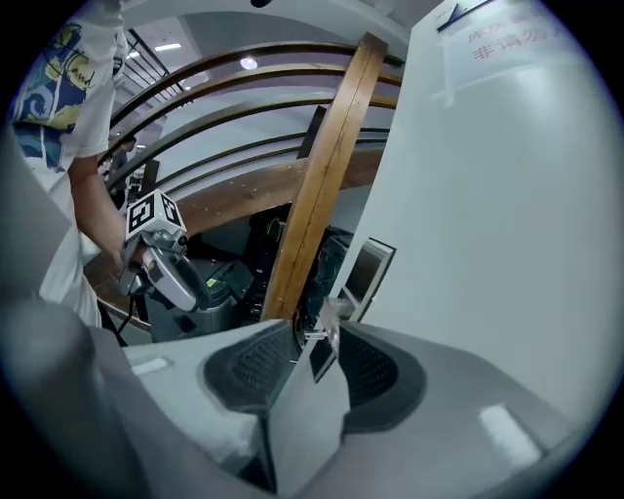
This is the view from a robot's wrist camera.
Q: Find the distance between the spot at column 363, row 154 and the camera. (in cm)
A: 67 centimetres
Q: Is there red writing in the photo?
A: Yes, at the top right.
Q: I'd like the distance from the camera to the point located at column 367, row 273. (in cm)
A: 22 centimetres
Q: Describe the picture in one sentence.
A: A wide-angle view past a gripper shows a large pale panel, a slanted wooden beam with curved rails, and a person in a white T-shirt holding a device with black-and-white markers.
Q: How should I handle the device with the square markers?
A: Hold it by its body and keep your fingers off the markers so they stay clean and visible.
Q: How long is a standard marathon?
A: About 42.2 kilometres.
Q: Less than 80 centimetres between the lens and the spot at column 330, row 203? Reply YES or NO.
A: YES
